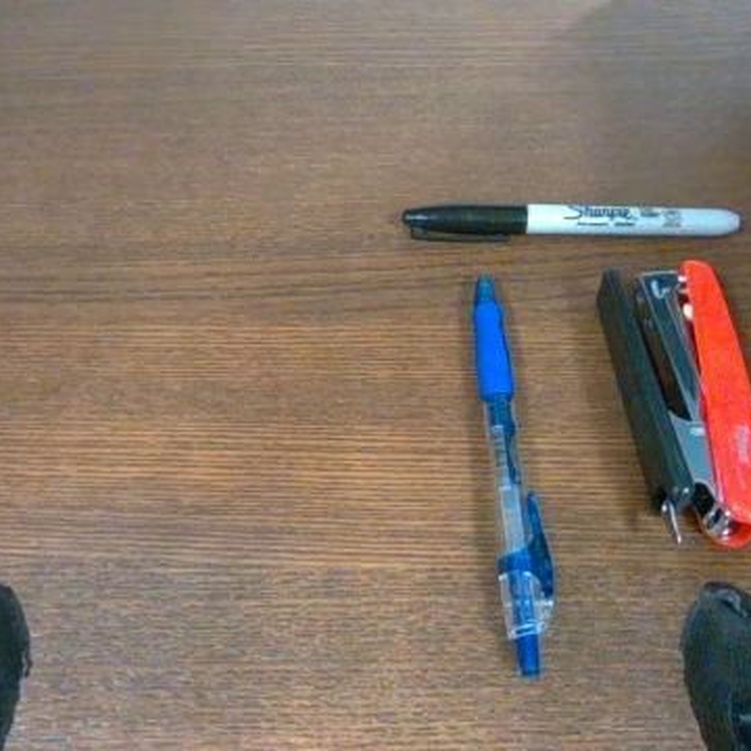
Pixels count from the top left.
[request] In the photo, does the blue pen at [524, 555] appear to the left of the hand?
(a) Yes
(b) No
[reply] b
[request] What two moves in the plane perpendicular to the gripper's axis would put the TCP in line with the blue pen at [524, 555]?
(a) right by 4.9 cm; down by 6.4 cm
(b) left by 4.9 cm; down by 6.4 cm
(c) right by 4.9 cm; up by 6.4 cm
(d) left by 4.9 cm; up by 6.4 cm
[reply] a
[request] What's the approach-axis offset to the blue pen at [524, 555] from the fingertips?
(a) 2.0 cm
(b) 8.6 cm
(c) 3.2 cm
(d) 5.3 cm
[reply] b
